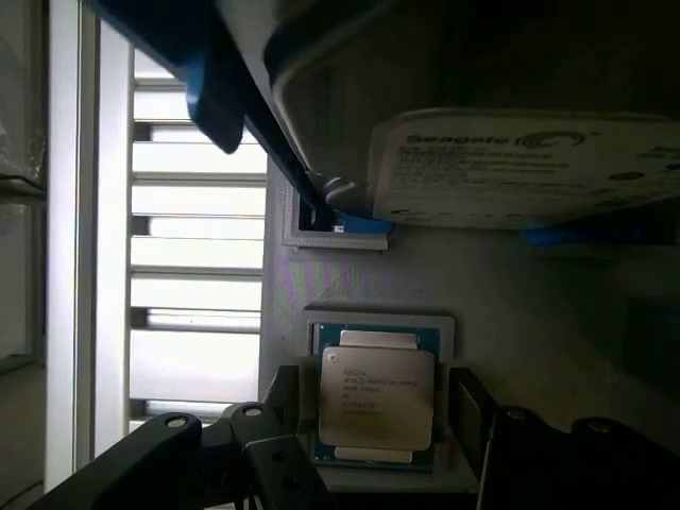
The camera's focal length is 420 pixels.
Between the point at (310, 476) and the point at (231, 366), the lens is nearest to the point at (310, 476).
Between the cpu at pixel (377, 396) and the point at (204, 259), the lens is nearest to the cpu at pixel (377, 396).
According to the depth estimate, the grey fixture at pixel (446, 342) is 6 inches from the camera.
